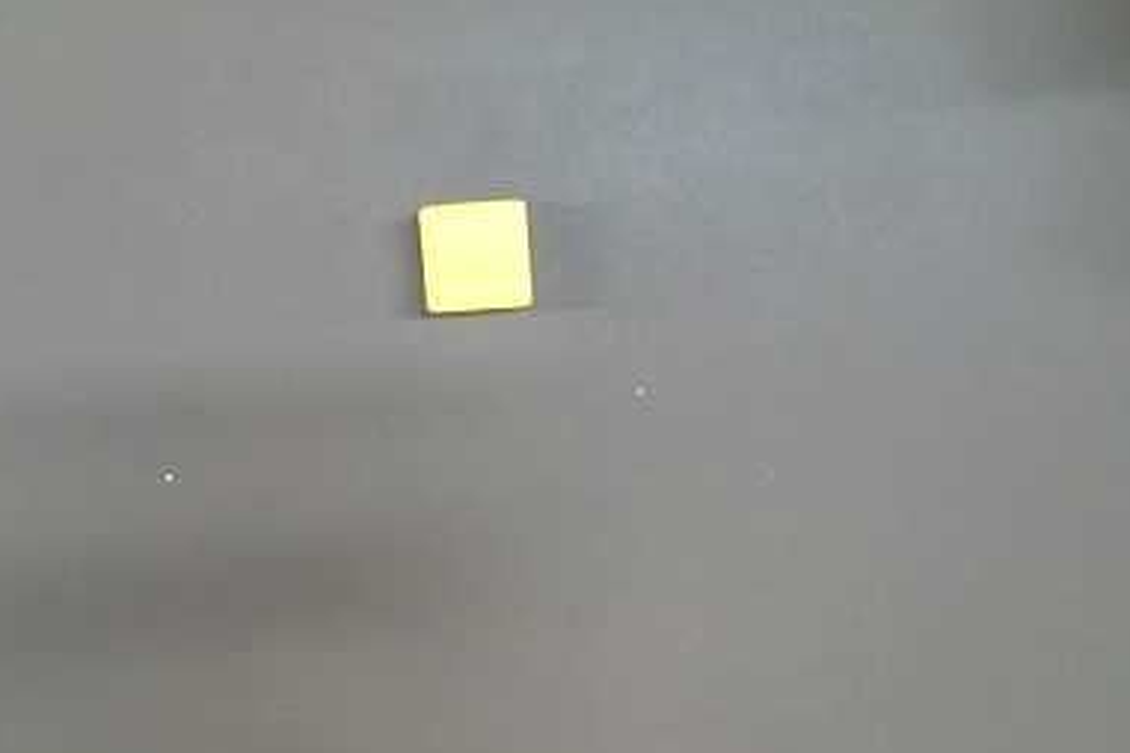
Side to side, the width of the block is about 5 centimeters.
